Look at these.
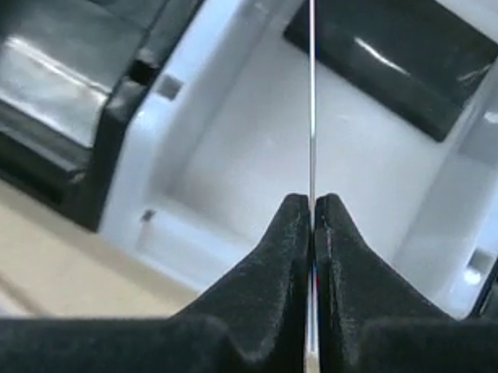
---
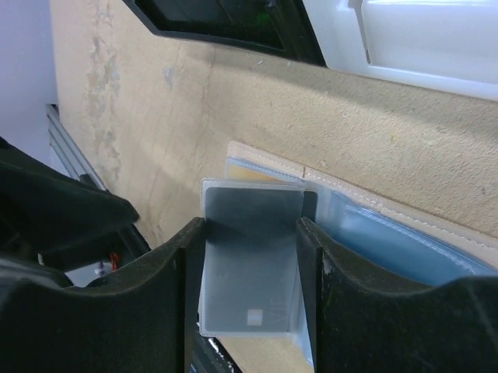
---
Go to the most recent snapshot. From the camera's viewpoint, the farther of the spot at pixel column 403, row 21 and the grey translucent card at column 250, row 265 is the grey translucent card at column 250, row 265.
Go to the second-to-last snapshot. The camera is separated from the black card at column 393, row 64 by eleven inches.
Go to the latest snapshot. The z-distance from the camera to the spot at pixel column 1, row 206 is six inches.
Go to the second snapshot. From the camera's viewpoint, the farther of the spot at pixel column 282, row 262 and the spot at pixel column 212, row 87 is the spot at pixel column 212, row 87.
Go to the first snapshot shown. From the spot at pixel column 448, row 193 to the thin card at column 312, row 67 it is three inches.
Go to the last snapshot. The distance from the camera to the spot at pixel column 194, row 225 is five inches.
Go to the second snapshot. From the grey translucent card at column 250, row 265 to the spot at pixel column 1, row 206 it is five inches.
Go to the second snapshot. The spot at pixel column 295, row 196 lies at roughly six inches from the camera.
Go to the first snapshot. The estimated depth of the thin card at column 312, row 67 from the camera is ten inches.
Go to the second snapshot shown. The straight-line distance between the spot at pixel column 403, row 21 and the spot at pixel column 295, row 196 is four inches.
